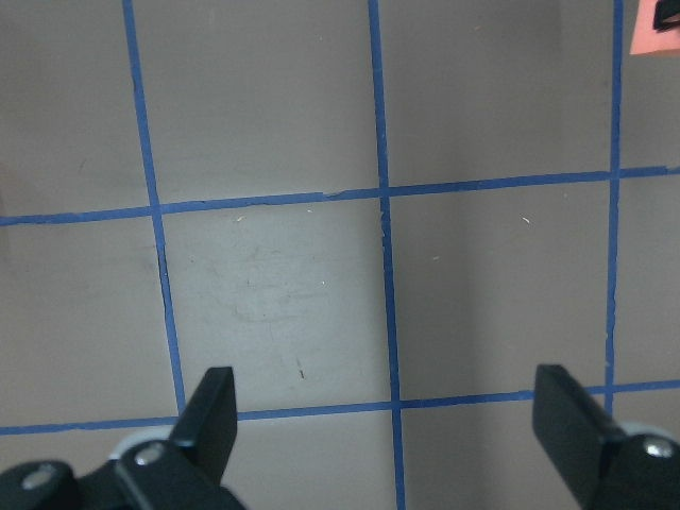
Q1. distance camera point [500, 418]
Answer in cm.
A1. 56.2cm

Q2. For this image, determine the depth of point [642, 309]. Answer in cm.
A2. 54.1cm

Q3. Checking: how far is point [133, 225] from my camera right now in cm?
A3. 52.1cm

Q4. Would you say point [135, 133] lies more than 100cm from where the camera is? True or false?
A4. False

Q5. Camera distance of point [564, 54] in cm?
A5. 49.4cm

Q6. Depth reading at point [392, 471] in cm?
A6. 57.3cm

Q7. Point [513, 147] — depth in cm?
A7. 51.0cm

